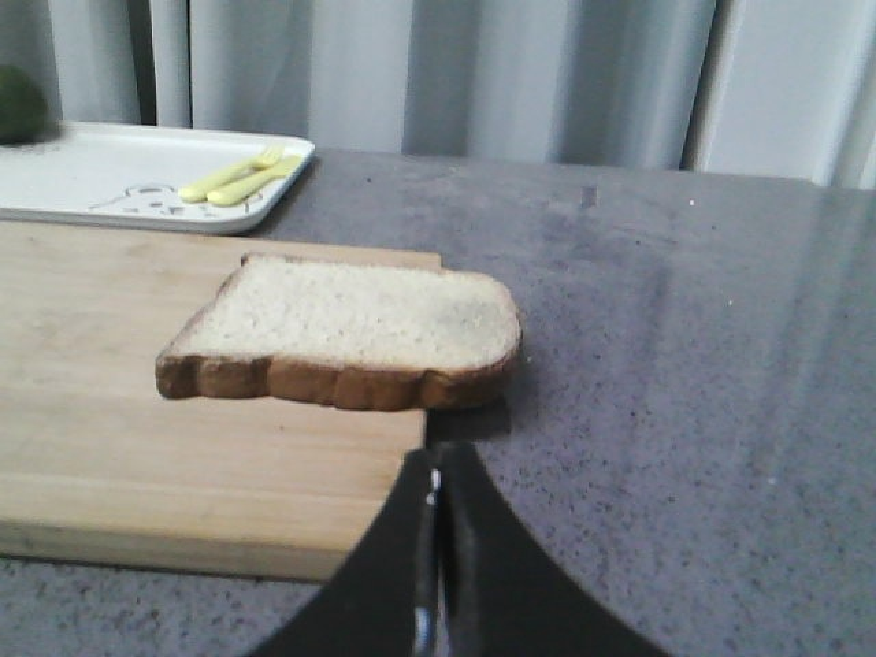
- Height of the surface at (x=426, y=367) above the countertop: 0.03 m.
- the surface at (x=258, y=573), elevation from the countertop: 0.00 m.
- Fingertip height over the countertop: 0.08 m.
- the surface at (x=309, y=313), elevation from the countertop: 0.03 m.
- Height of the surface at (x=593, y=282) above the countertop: 0.00 m.
